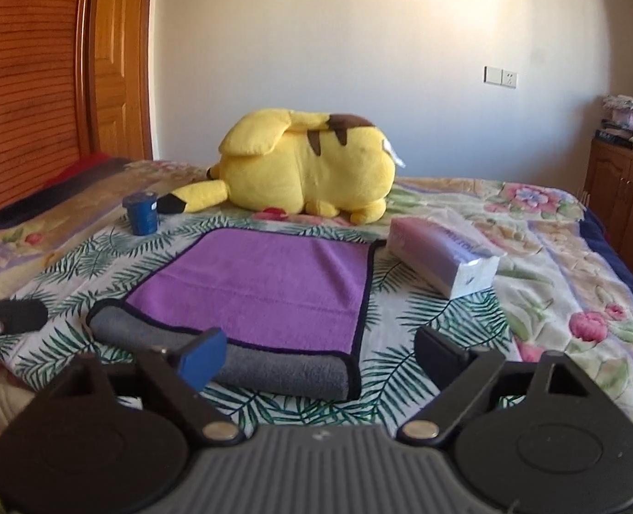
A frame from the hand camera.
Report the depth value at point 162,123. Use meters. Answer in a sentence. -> It's about 1.80 m away.
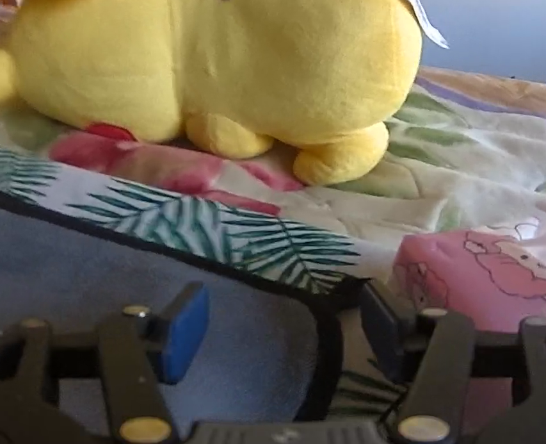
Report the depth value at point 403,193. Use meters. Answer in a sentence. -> It's about 0.37 m away.
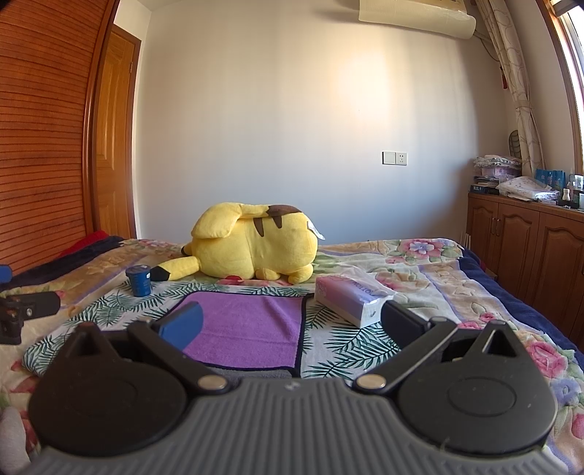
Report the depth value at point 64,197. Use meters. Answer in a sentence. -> It's about 0.73 m away.
